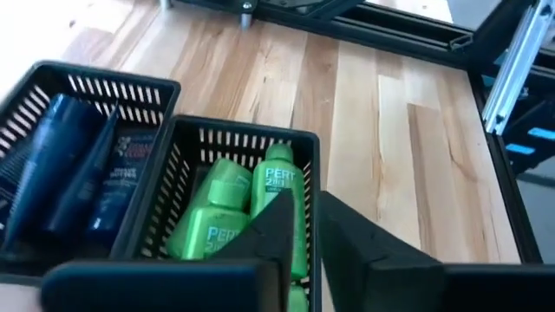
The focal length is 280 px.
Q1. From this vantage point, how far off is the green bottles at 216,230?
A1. 17.4 centimetres.

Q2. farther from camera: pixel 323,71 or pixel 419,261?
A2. Pixel 323,71.

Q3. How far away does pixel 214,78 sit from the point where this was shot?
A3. 31.1 centimetres.

